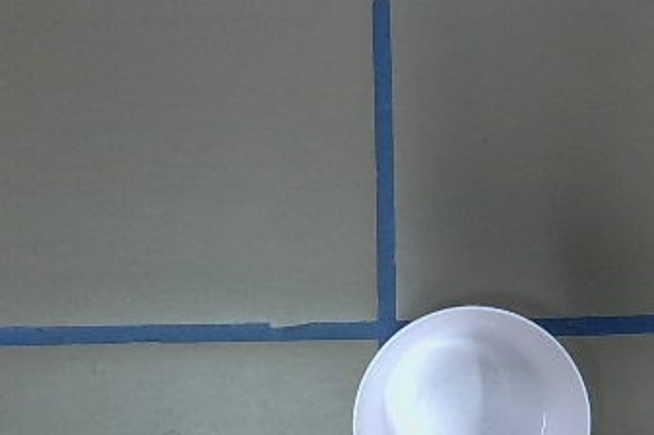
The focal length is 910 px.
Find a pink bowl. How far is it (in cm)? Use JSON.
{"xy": [472, 424], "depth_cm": 49.1}
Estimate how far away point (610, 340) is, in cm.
49.1
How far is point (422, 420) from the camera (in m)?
0.491
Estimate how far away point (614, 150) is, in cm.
48.4
